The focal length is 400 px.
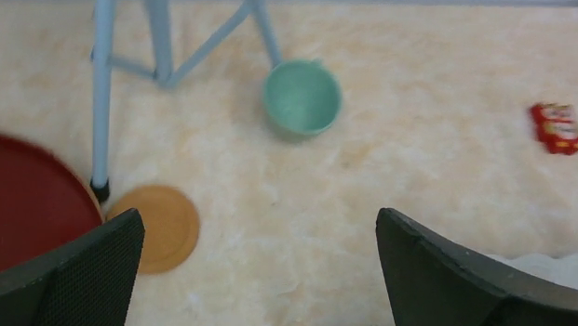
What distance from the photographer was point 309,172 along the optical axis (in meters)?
0.45

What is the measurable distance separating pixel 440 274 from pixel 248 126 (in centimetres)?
38.0

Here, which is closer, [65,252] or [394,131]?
[65,252]

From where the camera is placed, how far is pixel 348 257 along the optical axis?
415 millimetres

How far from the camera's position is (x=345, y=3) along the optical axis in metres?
0.60

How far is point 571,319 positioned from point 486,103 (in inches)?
21.81

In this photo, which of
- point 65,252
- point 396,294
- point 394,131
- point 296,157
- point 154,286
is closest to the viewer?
point 65,252

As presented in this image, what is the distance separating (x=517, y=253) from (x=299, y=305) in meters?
0.26

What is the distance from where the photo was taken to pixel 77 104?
1.420ft

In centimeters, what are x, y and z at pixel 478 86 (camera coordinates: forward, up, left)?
(57.0, 10.5, -25.9)

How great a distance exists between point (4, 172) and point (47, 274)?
380 millimetres

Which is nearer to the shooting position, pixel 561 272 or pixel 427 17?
pixel 561 272

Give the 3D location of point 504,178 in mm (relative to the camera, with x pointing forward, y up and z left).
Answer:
(503, -19, -258)

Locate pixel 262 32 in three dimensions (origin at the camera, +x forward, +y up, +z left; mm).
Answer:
(398, 129, 27)

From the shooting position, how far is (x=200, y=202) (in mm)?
409

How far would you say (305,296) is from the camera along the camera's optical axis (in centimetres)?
38.7

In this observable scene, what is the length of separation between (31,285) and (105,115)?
0.28 metres

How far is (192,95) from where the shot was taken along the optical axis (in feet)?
1.54

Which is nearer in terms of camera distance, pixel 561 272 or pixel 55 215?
pixel 55 215

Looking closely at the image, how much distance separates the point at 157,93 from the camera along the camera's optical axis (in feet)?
1.51

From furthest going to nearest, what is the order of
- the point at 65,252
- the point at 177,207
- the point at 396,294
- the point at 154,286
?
1. the point at 177,207
2. the point at 154,286
3. the point at 396,294
4. the point at 65,252

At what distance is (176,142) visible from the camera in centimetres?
43.5

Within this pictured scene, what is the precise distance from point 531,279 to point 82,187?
1.229ft
